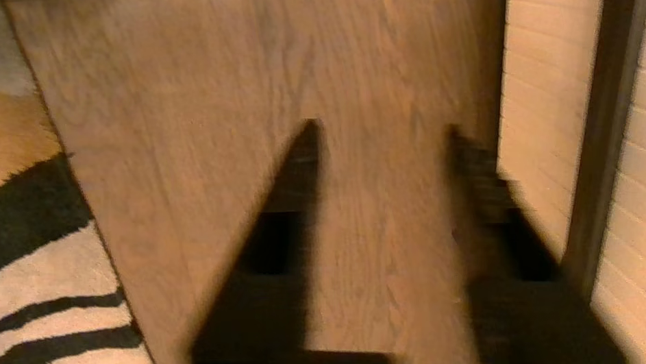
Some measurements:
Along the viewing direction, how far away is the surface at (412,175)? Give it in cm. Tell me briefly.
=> I'd estimate 55.3 centimeters.
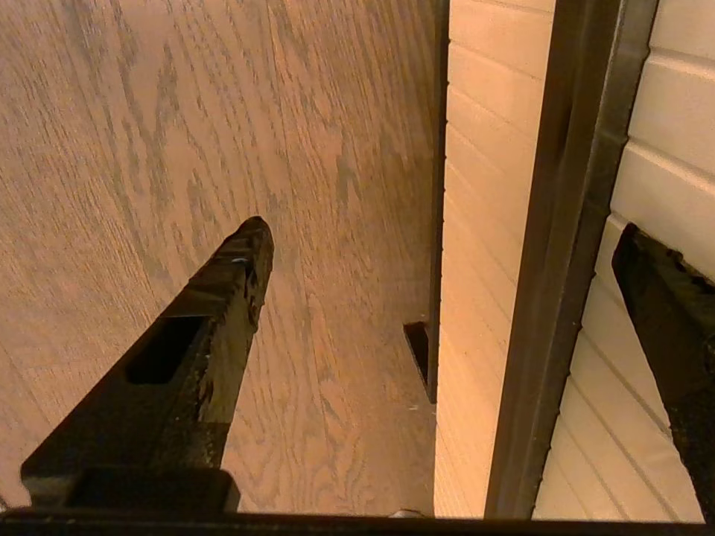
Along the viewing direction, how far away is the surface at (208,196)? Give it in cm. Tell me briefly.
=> I'd estimate 39.5 centimeters.
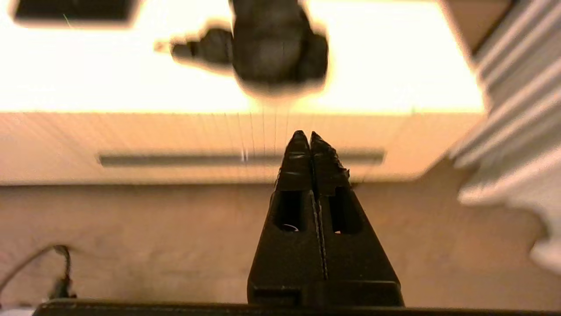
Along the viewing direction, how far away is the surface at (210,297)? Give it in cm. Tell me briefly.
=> I'd estimate 69.0 centimeters.
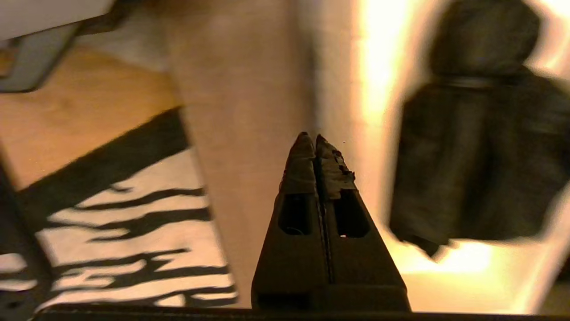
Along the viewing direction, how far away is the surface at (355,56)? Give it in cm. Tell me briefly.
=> I'd estimate 50.3 centimeters.
